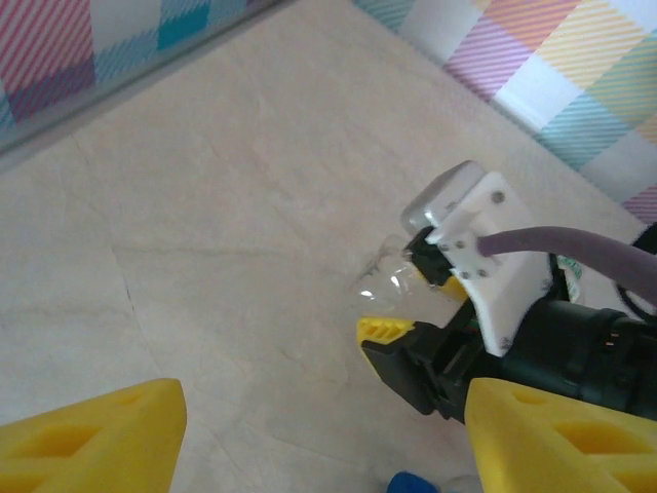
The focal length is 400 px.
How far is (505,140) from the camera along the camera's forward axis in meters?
0.556

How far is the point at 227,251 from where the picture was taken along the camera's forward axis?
0.314 metres

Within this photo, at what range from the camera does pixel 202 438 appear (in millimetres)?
246

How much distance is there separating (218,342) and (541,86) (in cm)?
56.3

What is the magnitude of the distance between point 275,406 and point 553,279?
18.8 cm

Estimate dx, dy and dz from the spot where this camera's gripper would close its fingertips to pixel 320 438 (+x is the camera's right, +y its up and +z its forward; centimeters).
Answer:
(-0.2, -9.4, 18.0)

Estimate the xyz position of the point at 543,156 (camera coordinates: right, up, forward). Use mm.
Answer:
(318, 131, 576)

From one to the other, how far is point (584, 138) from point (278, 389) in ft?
1.892

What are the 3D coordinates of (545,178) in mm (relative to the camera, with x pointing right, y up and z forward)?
(306, 96, 550)

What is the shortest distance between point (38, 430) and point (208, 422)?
20.1 cm

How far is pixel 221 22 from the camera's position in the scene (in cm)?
50.6

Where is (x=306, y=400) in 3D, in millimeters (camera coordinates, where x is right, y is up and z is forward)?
(-11, -106, 281)

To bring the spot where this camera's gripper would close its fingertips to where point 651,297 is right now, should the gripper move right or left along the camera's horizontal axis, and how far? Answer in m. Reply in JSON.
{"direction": "right", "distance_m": 0.061}

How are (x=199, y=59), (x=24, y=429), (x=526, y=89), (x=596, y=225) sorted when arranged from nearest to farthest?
1. (x=24, y=429)
2. (x=199, y=59)
3. (x=596, y=225)
4. (x=526, y=89)

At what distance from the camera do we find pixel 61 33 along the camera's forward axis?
12.79 inches

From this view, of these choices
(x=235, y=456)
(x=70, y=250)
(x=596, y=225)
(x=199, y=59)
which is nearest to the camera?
(x=235, y=456)

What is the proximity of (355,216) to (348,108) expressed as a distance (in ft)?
0.484

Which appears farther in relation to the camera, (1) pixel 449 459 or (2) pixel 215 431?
(1) pixel 449 459

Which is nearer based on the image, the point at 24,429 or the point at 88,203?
the point at 24,429

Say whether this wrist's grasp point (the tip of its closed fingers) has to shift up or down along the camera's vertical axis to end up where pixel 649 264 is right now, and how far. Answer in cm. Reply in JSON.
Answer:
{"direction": "up", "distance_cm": 3.2}

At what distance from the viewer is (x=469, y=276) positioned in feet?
0.554

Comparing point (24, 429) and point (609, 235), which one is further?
point (609, 235)

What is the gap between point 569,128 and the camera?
586 millimetres

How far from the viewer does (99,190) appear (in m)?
0.297

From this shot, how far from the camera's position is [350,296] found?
336 millimetres

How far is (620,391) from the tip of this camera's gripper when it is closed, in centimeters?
13.1

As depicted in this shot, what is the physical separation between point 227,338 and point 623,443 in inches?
9.71
